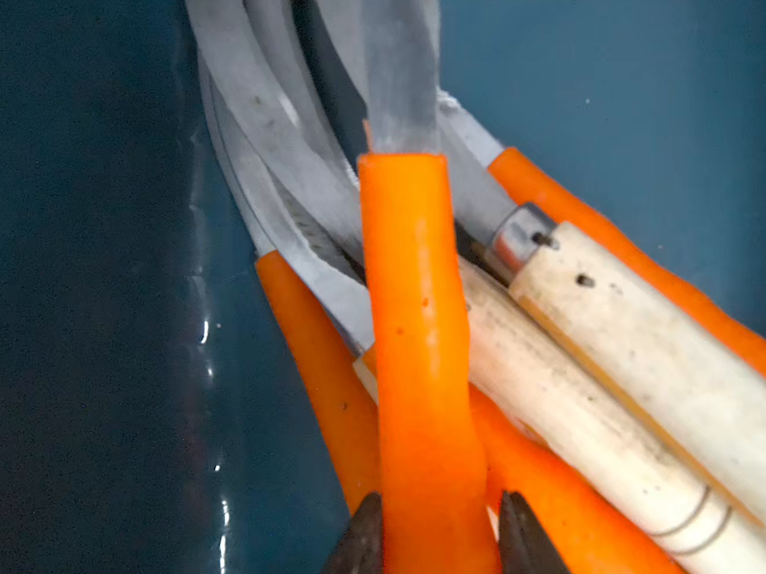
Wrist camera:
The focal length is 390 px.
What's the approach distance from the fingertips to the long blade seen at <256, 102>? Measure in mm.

57 mm

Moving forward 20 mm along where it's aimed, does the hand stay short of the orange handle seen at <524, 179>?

Yes

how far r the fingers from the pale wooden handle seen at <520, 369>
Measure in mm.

37 mm

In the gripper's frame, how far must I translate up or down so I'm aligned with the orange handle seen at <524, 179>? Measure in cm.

6.4 cm up

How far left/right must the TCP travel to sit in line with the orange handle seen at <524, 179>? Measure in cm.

2.2 cm to the right

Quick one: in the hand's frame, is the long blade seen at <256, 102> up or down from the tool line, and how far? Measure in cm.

8.1 cm up

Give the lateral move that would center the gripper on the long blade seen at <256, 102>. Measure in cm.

5.2 cm to the left

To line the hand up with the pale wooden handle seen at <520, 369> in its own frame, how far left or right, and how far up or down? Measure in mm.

19 mm to the right, 29 mm up

